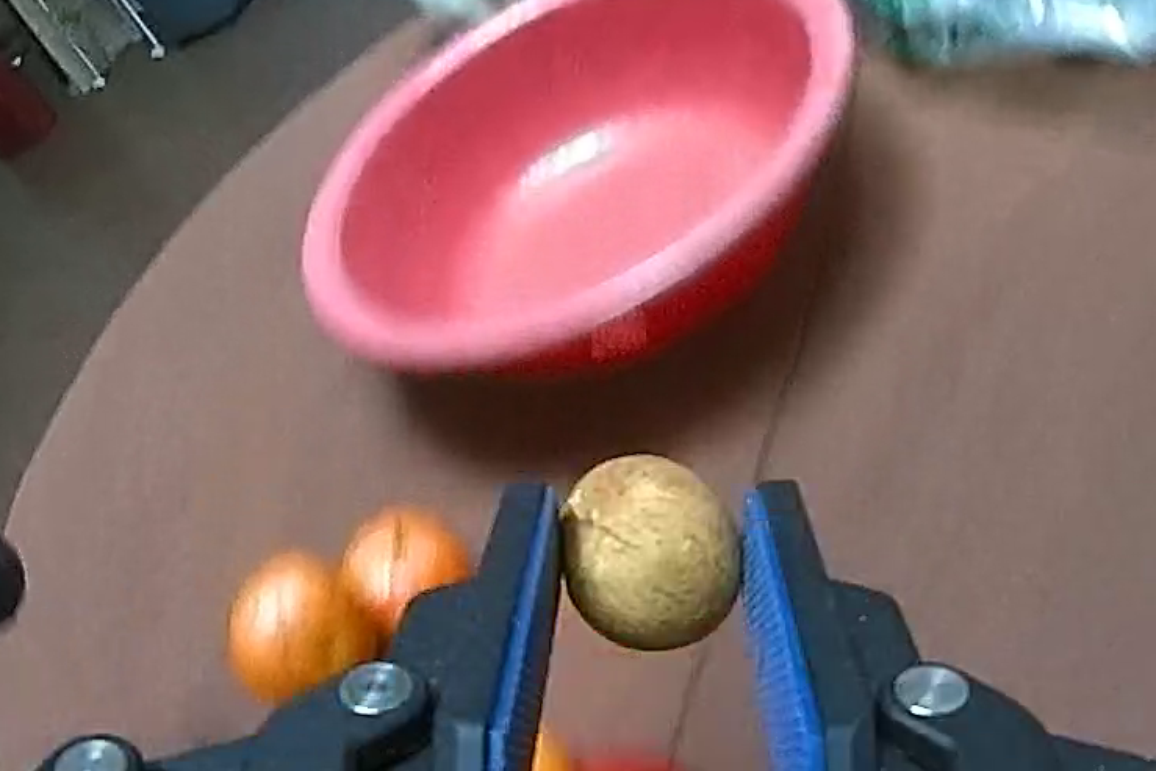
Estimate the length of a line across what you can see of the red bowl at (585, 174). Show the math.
Physical size ≈ 18.2 cm
Opposite edges: (326, 330), (850, 21)
Size in pixels = √((850 − 326)² + (330 − 21)²) = 608 px
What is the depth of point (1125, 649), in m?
0.177
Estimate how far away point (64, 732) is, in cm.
27.8
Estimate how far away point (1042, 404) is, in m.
0.229
